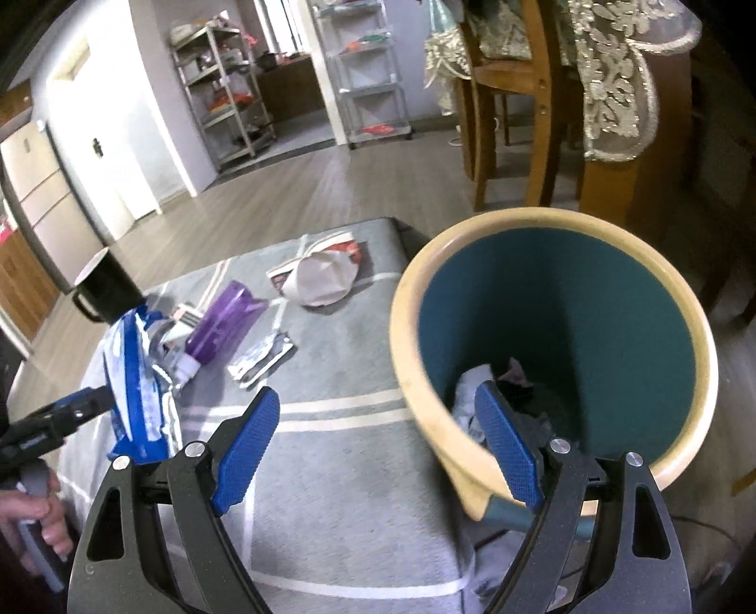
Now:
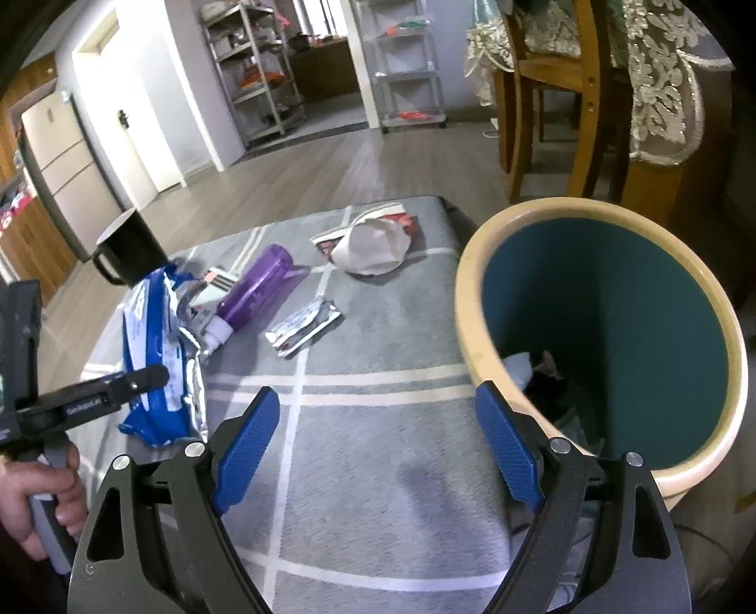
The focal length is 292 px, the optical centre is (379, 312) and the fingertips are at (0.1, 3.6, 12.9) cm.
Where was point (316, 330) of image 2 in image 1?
[272, 362]
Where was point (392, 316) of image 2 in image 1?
[340, 345]
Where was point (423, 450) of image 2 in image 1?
[368, 470]
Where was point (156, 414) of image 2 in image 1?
[139, 444]
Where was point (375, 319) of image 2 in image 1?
[324, 349]
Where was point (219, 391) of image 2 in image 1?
[191, 422]
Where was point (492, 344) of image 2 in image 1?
[422, 369]
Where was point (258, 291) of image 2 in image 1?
[220, 327]
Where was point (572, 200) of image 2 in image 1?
[519, 210]
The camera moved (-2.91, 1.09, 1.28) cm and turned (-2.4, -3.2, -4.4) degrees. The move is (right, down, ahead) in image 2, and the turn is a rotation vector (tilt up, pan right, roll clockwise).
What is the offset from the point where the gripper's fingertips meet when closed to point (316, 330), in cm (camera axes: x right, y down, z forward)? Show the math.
Match in image 1: (272, 362)
Lens distortion: too large to triangulate
Estimated depth ~ 21.6 cm
Right of the camera = (x - centre x) * depth / focal length = (316 - 379) * 21.6 / 292 = -4.7 cm
Down from the camera = (y - centre y) * depth / focal length = (330 - 312) * 21.6 / 292 = 1.3 cm
Offset = (right, down, depth) - fingertips = (-4.7, 1.3, 21.6) - (0.1, 3.6, 12.9) = (-4.8, -2.3, 8.7) cm
Between the fingers? no
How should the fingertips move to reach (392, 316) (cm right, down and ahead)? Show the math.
Match in image 1: (340, 345)
Lens distortion: small
With the camera's turn undone = (340, 345) rotated by (2.4, 3.2, 4.4) degrees = (355, 330)
Shift in x = 355 - 392 = -37 px
Pixels from centre = 355 - 379 = -24 px
Depth = (focal length * move right - pixels from centre * move ahead) / shift = (292 * (-2.91) - (-24) * 1.28) / (-37) = (-849.72 - (-30.72)) / (-37) = -819 / (-37) = 22.1 cm
Right of the camera = (x - centre x) * depth / focal length = (392 - 379) * 22.1 / 292 = 1.0 cm
Down from the camera = (y - centre y) * depth / focal length = (316 - 312) * 22.1 / 292 = 0.3 cm
Offset = (right, down, depth) - fingertips = (1.0, 0.3, 22.1) - (0.1, 3.6, 12.9) = (0.9, -3.3, 9.2) cm
Between the fingers? no
